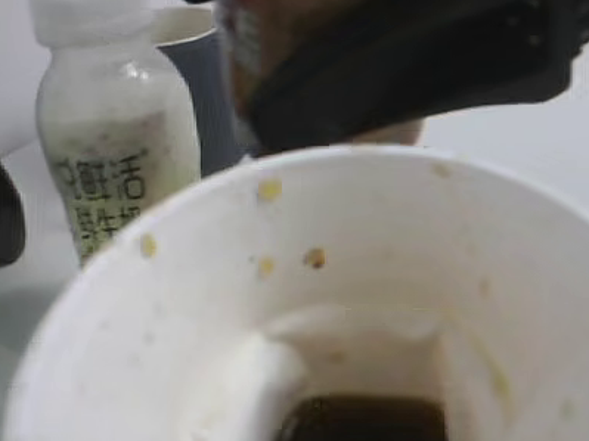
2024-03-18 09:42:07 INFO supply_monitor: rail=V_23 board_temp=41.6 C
Could you work out the distance between point x=355, y=171 and the milky white-capped bottle at x=112, y=117?
Answer: Best guess: 6.7 in.
I need to know: is the milky white-capped bottle at x=112, y=117 over 5 in from the camera?
Answer: yes
What is the range offset of point x=177, y=47 behind point x=425, y=258?
Answer: About 10.9 in.
Point x=340, y=400 is how far from point x=306, y=348?
Answer: approx 0.5 in
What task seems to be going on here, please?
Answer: Possibly handling items around a white container
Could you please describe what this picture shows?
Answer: A blurry close-up looks into a white container with yellowish-brown specks on its inner wall and something dark at the bottom, with a white-capped bottle bearing dark printed characters, a dark grey cup-like object and a black gripper part behind it.
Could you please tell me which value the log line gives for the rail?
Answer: The log line gives the rail as V_23.
